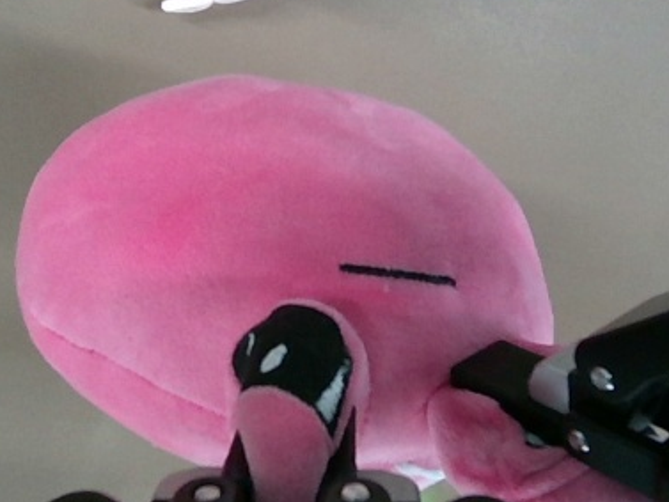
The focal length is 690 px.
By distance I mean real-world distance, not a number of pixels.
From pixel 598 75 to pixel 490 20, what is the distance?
0.112 m

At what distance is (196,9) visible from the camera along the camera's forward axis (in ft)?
1.507

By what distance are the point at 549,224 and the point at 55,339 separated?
0.502 metres

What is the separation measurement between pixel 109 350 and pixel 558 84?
0.477m

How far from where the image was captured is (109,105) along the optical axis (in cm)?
49.1

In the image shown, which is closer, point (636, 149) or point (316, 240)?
point (316, 240)

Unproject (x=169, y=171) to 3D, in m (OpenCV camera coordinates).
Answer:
(-0.045, -0.022, 0.188)

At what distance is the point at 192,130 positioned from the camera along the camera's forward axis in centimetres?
19.2

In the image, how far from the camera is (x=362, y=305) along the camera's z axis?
0.586 ft

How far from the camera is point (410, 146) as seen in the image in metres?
0.190

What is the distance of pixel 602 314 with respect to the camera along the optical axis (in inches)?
26.09

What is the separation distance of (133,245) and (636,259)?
0.575 metres

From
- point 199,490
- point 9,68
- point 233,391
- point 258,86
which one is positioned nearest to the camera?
point 199,490

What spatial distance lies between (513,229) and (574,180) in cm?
43.9

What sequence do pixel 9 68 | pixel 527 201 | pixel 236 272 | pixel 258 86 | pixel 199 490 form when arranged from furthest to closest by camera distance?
pixel 527 201 > pixel 9 68 > pixel 258 86 > pixel 236 272 > pixel 199 490

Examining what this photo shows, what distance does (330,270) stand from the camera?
179mm

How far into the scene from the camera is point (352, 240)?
18.1 centimetres

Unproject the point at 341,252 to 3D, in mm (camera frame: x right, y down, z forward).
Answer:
(2, 0, 180)

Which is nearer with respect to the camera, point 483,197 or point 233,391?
point 233,391

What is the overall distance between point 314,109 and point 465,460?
0.101 m

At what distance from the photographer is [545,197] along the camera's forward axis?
599mm

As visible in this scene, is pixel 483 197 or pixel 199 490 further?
pixel 483 197

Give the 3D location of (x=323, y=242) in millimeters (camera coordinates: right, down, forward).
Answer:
(-3, -2, 180)
